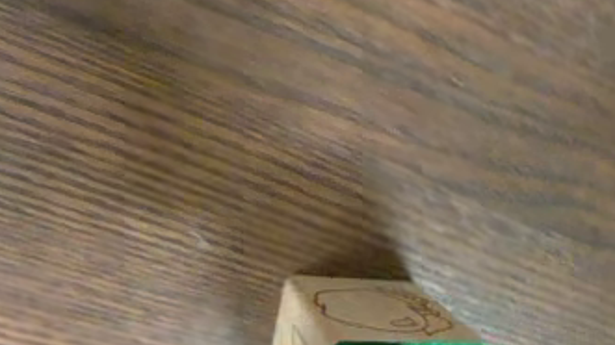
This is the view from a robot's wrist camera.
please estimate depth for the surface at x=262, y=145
4.6 in.
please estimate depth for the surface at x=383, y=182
4.9 in.
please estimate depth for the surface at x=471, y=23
4.8 in.
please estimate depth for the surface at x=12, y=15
4.0 in.
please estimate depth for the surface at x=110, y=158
4.3 in.
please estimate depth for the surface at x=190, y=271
4.6 in.
